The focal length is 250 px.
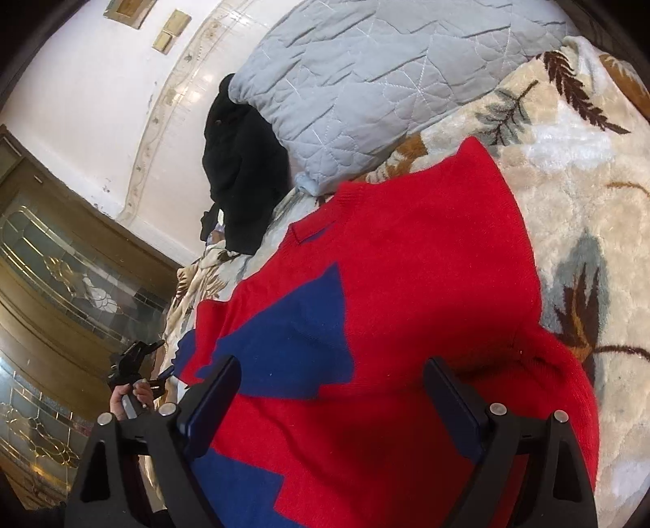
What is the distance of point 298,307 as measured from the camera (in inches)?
8.95

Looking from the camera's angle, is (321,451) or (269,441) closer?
(321,451)

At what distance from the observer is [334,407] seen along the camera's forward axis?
16.1 centimetres

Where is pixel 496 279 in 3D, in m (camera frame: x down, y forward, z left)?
(-0.004, 0.113, -0.090)

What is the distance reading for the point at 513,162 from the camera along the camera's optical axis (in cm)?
13.8

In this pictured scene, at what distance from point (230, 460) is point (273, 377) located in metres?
0.115

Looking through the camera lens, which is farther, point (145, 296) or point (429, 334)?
point (145, 296)

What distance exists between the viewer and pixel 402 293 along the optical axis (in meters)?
0.157

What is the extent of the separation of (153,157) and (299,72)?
906mm

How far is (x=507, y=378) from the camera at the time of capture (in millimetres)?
94

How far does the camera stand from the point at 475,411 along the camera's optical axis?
0.068 meters

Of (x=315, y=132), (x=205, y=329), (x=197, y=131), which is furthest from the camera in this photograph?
(x=197, y=131)

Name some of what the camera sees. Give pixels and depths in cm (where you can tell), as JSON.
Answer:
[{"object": "leaf-patterned blanket", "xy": [569, 211]}, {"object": "red-and-blue sweater", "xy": [406, 243], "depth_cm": 18.1}]

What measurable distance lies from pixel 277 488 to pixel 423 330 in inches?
6.60

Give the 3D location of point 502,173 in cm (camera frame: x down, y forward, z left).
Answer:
(-8.9, 14.8, -13.7)

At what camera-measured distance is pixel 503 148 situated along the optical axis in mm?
146

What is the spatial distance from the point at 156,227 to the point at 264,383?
136.7cm

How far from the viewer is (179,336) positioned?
634 millimetres
